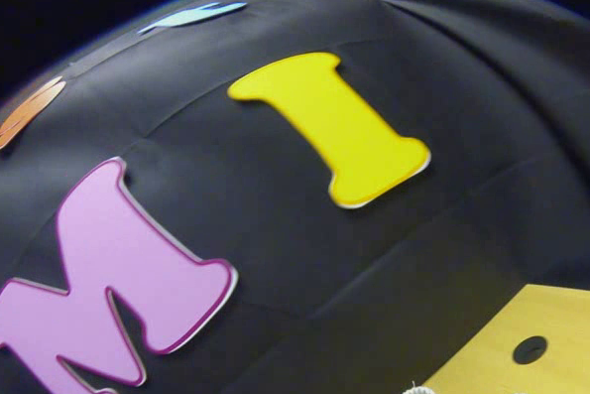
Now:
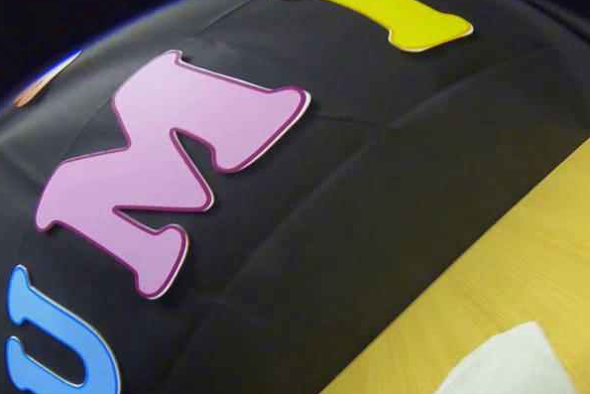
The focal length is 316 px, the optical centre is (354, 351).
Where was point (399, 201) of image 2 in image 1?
[314, 388]
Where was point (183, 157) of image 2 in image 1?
[117, 324]
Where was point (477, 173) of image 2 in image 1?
[396, 354]
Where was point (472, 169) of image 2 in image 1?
[391, 351]
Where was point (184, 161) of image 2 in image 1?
[118, 329]
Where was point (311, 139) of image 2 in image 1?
[235, 326]
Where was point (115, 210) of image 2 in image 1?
[58, 358]
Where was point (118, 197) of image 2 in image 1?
[60, 346]
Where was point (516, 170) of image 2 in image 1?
[438, 344]
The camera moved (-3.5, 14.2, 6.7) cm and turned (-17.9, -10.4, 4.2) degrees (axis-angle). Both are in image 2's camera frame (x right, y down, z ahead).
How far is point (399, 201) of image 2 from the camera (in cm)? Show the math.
In image 1: (314, 388)
Lens distortion: too large to triangulate
Depth ≈ 36.8 cm
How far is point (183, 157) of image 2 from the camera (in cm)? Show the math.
In image 1: (117, 324)
Lens distortion: too large to triangulate
Depth ≈ 26.8 cm
